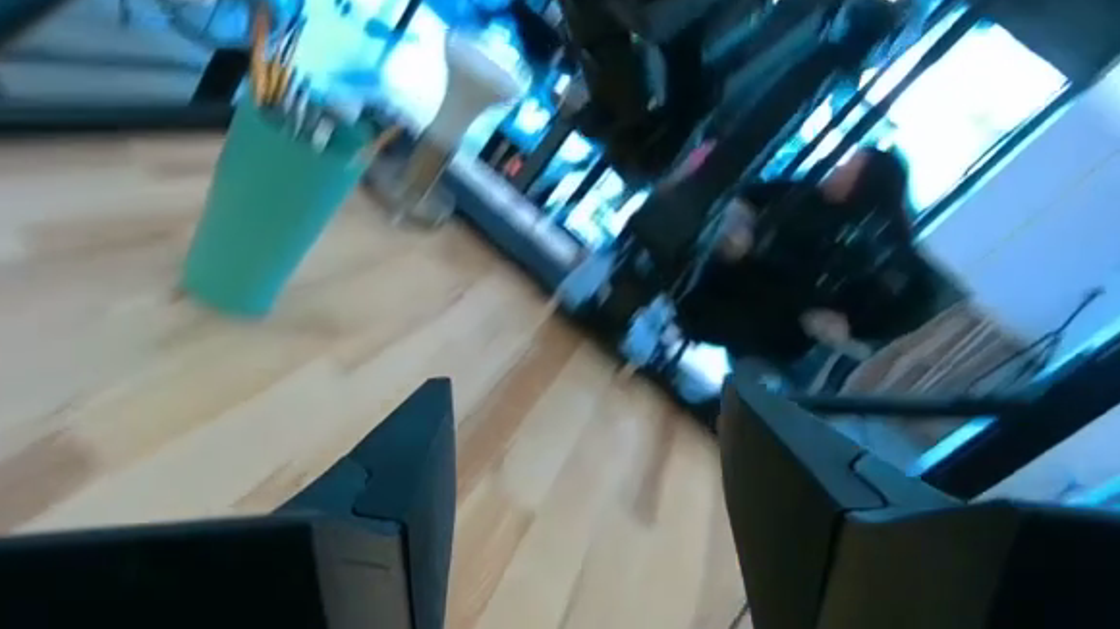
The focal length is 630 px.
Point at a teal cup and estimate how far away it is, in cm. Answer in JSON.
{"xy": [284, 180], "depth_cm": 34.1}
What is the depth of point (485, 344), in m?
0.55
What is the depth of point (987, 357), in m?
3.67
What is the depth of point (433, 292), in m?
0.56
